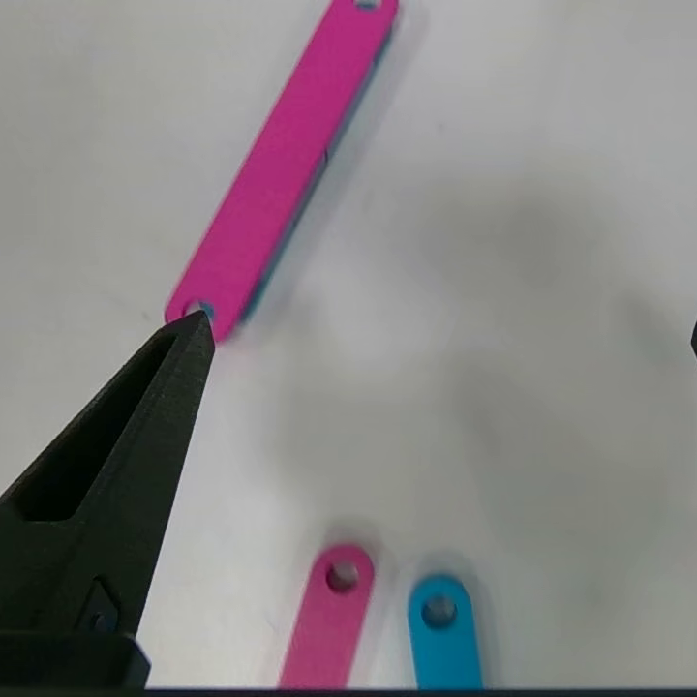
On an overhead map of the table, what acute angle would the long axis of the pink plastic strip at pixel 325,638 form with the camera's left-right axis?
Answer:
74°
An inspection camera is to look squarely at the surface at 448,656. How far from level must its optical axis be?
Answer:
88°
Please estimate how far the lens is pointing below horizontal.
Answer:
79°
